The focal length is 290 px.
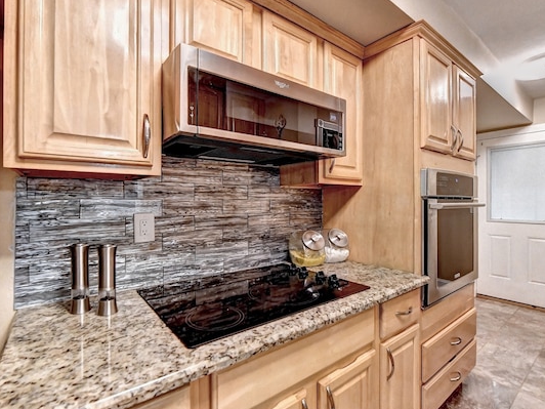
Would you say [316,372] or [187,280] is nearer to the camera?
[316,372]

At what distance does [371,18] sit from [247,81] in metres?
0.90

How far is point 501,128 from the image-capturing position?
12.8 feet

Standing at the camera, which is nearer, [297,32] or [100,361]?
[100,361]

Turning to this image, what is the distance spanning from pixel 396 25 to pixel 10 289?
2125mm

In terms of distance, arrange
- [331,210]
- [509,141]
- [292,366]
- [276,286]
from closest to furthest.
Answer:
[292,366]
[276,286]
[331,210]
[509,141]

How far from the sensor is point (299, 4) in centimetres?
138

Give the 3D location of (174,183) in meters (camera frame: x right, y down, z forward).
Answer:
(-0.47, -0.10, 1.33)

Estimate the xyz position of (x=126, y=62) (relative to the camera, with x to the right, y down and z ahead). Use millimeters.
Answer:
(-492, -479, 923)

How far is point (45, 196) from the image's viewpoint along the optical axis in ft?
3.32

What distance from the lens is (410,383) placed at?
147cm

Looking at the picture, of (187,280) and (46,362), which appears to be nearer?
(46,362)

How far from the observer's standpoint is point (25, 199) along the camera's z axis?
975 mm

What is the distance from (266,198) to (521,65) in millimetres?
2558

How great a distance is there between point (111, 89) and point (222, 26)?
54 centimetres

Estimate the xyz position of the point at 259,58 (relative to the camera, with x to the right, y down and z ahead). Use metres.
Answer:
(-0.06, -0.65, 1.27)

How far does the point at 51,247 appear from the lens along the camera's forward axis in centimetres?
102

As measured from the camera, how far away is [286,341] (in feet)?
2.91

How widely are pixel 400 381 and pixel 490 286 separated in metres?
3.36

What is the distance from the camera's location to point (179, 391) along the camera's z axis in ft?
2.27

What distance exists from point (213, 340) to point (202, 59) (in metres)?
0.88

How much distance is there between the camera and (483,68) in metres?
2.50

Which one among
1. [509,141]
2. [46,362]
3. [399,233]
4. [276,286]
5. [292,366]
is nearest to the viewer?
[46,362]
